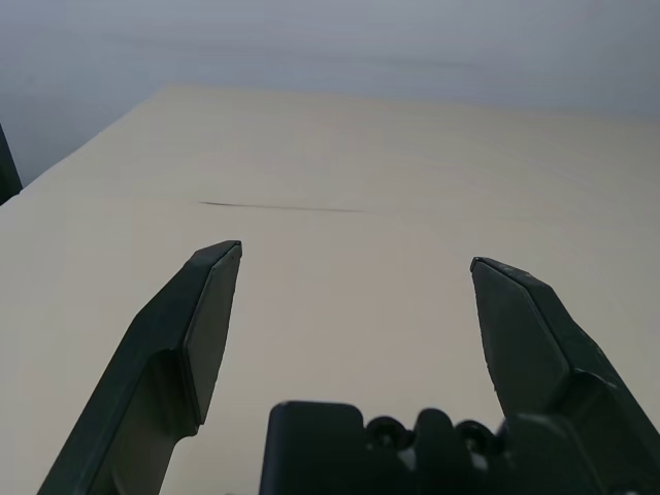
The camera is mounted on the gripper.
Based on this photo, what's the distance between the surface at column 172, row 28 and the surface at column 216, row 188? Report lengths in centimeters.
49.2 cm
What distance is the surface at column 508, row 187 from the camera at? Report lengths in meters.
0.475 m
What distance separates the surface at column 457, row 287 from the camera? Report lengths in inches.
12.6 in
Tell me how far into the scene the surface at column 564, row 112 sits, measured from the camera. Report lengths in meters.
0.760 m
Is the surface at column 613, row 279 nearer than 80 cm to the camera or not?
Yes
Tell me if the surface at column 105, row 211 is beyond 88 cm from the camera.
No
